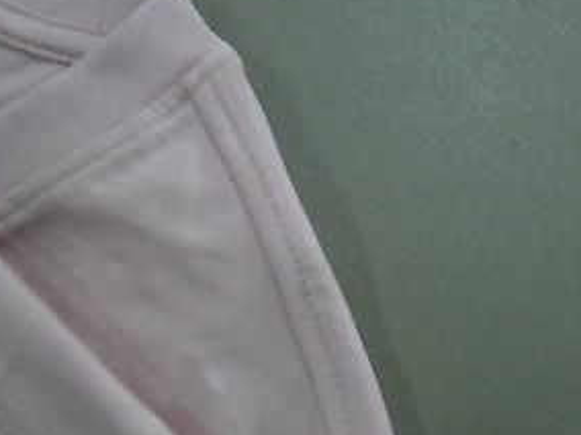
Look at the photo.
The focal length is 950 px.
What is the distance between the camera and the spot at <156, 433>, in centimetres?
Roughly 16.5 cm from the viewpoint.

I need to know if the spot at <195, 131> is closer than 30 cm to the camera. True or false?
true

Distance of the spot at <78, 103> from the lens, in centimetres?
It's 19.1 cm away.

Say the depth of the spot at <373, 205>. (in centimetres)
Somewhere near 18.3 cm.

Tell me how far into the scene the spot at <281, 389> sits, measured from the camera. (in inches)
The camera is 6.8 in from the spot at <281, 389>.

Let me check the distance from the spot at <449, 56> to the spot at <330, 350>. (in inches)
About 2.6 in, straight-line.

